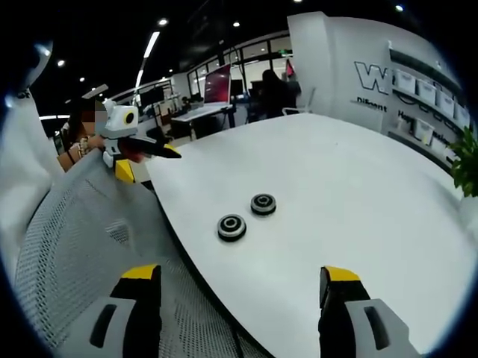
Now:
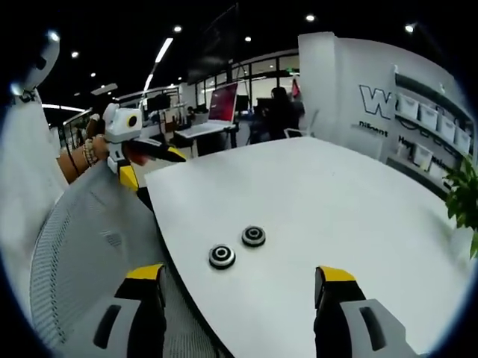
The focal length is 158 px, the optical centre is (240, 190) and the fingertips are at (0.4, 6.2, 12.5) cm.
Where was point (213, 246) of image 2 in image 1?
[221, 217]
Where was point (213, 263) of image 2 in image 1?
[223, 235]
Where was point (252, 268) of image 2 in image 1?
[264, 238]
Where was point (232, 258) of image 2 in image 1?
[242, 228]
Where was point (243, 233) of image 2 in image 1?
[251, 202]
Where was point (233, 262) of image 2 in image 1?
[244, 232]
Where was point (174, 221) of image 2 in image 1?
[177, 200]
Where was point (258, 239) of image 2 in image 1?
[268, 206]
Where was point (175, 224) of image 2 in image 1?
[179, 204]
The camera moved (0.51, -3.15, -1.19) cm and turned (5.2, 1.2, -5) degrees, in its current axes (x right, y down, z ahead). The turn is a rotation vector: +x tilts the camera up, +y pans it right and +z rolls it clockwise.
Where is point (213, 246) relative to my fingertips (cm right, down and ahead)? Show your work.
Same point in image 1: (221, 217)
Lens distortion: too large to triangulate
Depth by eye: about 27.1 cm
Right of the camera: about -5.0 cm
Down from the camera: about 10.2 cm
From the fingertips = (right, down, depth) - fingertips = (-5.0, 10.2, 27.1) - (0.4, 6.2, 12.5) = (-5.4, 4.0, 14.6) cm
Between the fingers? no
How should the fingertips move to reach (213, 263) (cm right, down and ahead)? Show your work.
Same point in image 1: (223, 235)
Lens distortion: too large to triangulate
Depth by eye: about 22.5 cm
Right of the camera: about -4.2 cm
Down from the camera: about 11.4 cm
From the fingertips = (right, down, depth) - fingertips = (-4.2, 11.4, 22.5) - (0.4, 6.2, 12.5) = (-4.6, 5.2, 10.0) cm
Between the fingers? no
